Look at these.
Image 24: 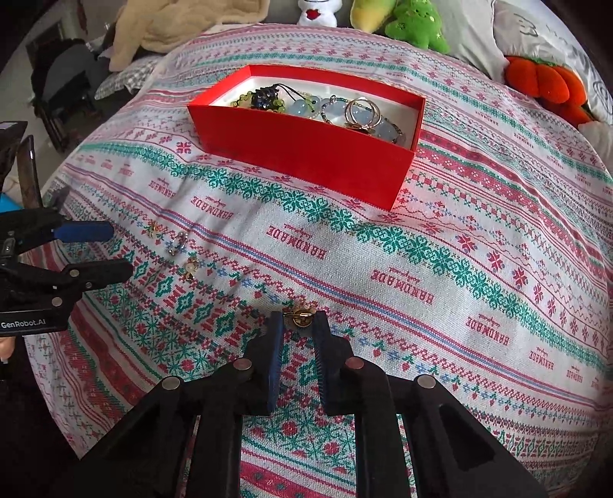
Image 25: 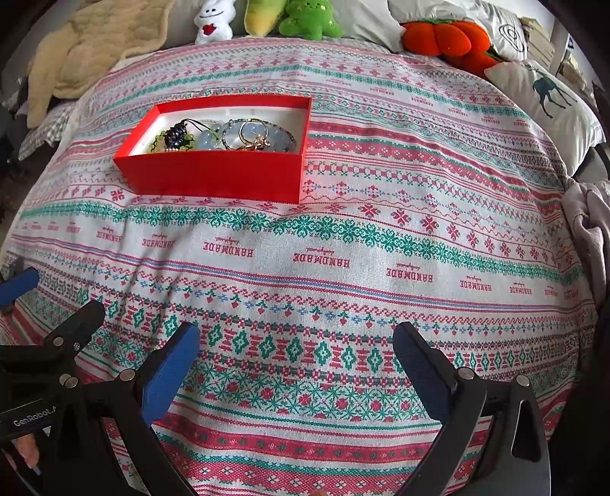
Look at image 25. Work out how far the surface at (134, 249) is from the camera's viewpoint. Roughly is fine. 18 centimeters
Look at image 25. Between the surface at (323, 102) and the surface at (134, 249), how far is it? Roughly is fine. 27 centimeters
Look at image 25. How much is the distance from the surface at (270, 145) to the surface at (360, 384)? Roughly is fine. 19 centimeters
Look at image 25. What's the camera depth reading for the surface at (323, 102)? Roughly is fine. 25 centimeters
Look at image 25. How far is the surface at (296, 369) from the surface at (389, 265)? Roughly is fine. 10 centimeters
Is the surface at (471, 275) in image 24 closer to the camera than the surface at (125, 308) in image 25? yes
